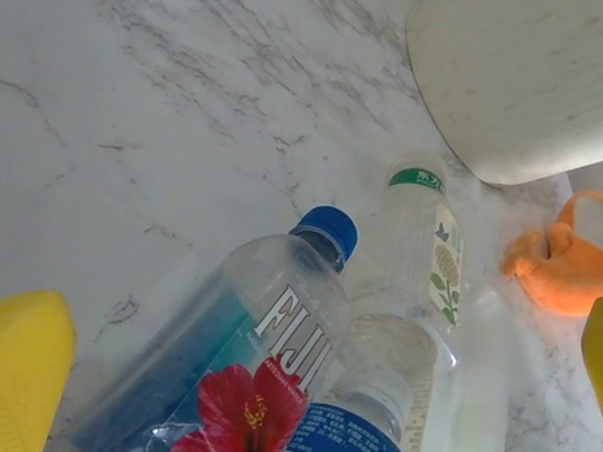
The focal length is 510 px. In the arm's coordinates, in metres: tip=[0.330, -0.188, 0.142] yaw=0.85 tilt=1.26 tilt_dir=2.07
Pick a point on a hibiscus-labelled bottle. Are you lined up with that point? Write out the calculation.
Hibiscus-labelled bottle: at (210, 404)
Where the gripper would land if lowered vertically: (46, 393)
Gap right in the picture ≈ 0.029 m
Gap up in the picture ≈ -0.005 m
Picture right, in the arm's axes = (cos(yaw), sin(yaw)) = (cos(0.85), sin(0.85)) = (0.660, 0.751)
Picture up, in the arm's axes = (-sin(yaw), cos(yaw)) = (-0.751, 0.660)
Move = gap right · picture right + gap up · picture up = 0.029 · (0.660, 0.751) + (-0.005) · (-0.751, 0.660) = (0.023, 0.018) m
New position = tip + move = (0.330, -0.188) + (0.023, 0.018) = (0.353, -0.170) m
Length of the move = √(0.023² + 0.018²) = 0.029 m
Lined up (within 0.02 m)? 0.029 ≥ 0.02, so no
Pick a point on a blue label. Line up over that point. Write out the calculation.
Blue label: at (334, 443)
Where the gripper would land if lowered vertically: (46, 393)
Gap right in the picture ≈ 0.086 m
Gap up in the picture ≈ -0.011 m
Picture right, in the arm's axes = (cos(yaw), sin(yaw)) = (cos(0.85), sin(0.85)) = (0.660, 0.751)
Picture up, in the arm's axes = (-sin(yaw), cos(yaw)) = (-0.751, 0.660)
Move = gap right · picture right + gap up · picture up = 0.086 · (0.660, 0.751) + (-0.011) · (-0.751, 0.660) = (0.065, 0.057) m
New position = tip + move = (0.330, -0.188) + (0.065, 0.057) = (0.395, -0.131) m
Length of the move = √(0.065² + 0.057²) = 0.086 m
Lined up before the move (within 0.02 m)? 0.086 ≥ 0.02, so no
